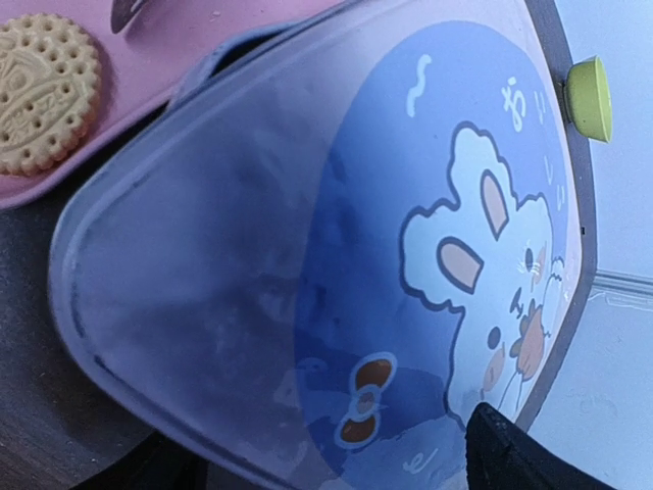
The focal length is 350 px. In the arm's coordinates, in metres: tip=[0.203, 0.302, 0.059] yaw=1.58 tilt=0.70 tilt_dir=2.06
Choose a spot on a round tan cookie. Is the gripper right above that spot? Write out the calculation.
Round tan cookie: pixel (64, 71)
Where the gripper would land: (337, 427)
Error right in the image ≈ -0.067 m
Error up in the image ≈ 0.105 m
Image right, in the arm's axes = (cos(yaw), sin(yaw)) = (cos(1.58), sin(1.58)) = (-0.009, 1.000)
Image up, in the arm's axes = (-sin(yaw), cos(yaw)) = (-1.000, -0.009)
Move = error right · image right + error up · image up = -0.067 · (-0.009, 1.000) + 0.105 · (-1.000, -0.009) = (-0.104, -0.068) m
Target = tip + move = (0.203, 0.302) + (-0.104, -0.068) = (0.099, 0.234) m
Distance to move = √((-0.104)² + (-0.068)²) = 0.124 m
Lined up (within 0.02 m)? 0.124 ≥ 0.02, so no
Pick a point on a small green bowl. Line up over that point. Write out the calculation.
Small green bowl: pixel (588, 89)
Where the gripper would land: (337, 427)
Error right in the image ≈ 0.370 m
Error up in the image ≈ 0.199 m
Image right, in the arm's axes = (cos(yaw), sin(yaw)) = (cos(1.58), sin(1.58)) = (-0.009, 1.000)
Image up, in the arm's axes = (-sin(yaw), cos(yaw)) = (-1.000, -0.009)
Move = error right · image right + error up · image up = 0.370 · (-0.009, 1.000) + 0.199 · (-1.000, -0.009) = (-0.202, 0.368) m
Target = tip + move = (0.203, 0.302) + (-0.202, 0.368) = (0.001, 0.670) m
Distance to move = √((-0.202)² + 0.368²) = 0.420 m
Lined up to begin with (within 0.02 m)? 0.420 ≥ 0.02, so no
